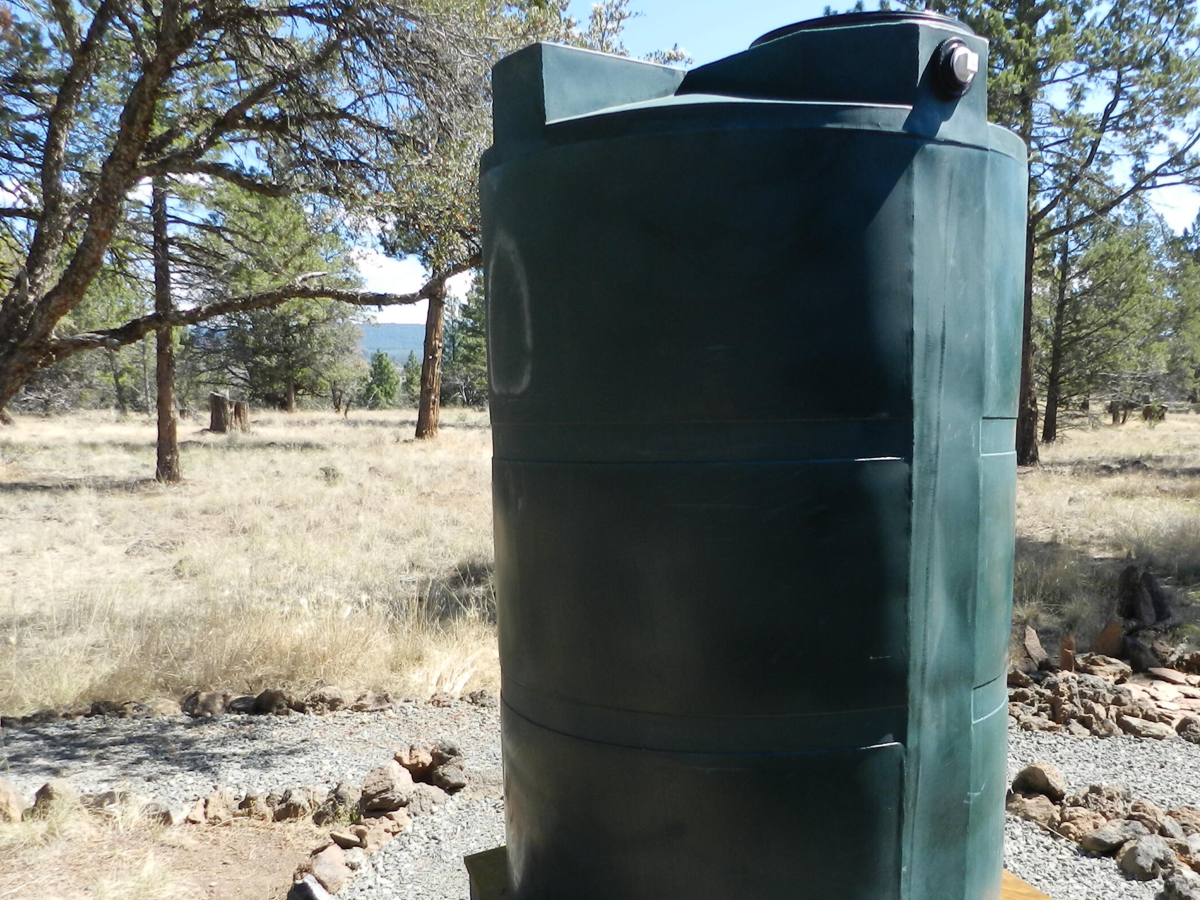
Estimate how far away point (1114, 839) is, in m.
3.643
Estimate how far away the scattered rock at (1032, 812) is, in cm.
383.2
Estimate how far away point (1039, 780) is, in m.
4.115
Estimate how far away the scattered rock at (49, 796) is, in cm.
400.8
